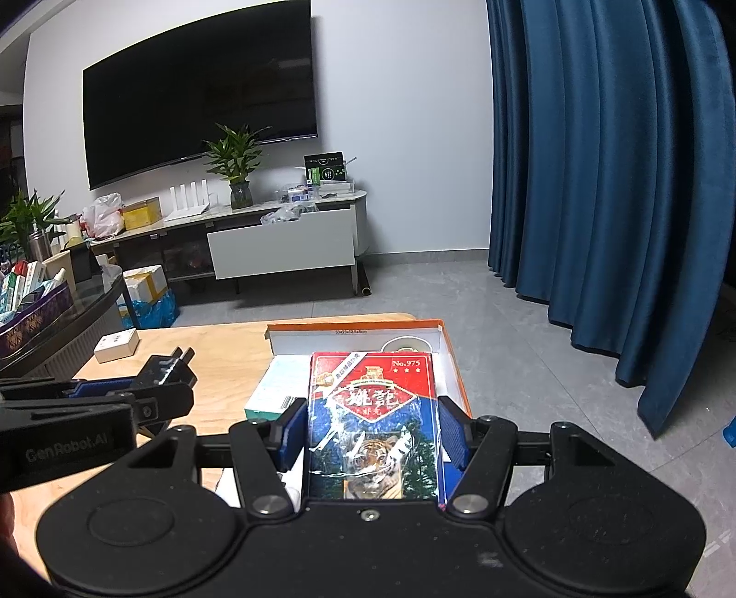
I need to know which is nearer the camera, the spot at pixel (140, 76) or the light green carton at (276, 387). Closer: the light green carton at (276, 387)
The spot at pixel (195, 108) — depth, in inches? About 49.7 in.
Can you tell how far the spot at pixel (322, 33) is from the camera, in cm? I'd say 120.6 cm.
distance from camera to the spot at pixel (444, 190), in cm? It's about 164.3 cm away.
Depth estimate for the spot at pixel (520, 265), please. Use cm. 140.3 cm, roughly.
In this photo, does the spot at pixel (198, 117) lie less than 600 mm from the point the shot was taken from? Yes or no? No
